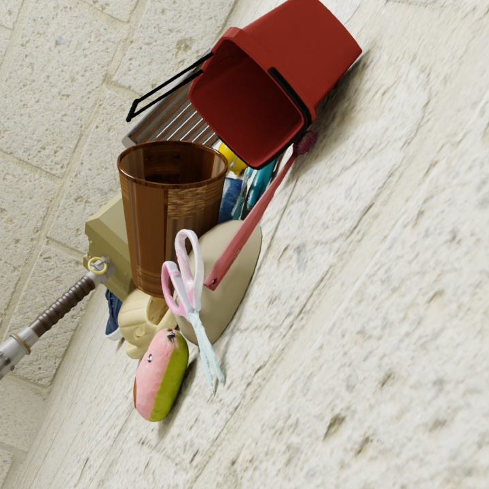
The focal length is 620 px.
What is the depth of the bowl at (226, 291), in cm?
69.7
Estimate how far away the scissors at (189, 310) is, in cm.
60.9
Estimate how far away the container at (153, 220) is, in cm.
78.4
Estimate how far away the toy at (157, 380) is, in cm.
71.2
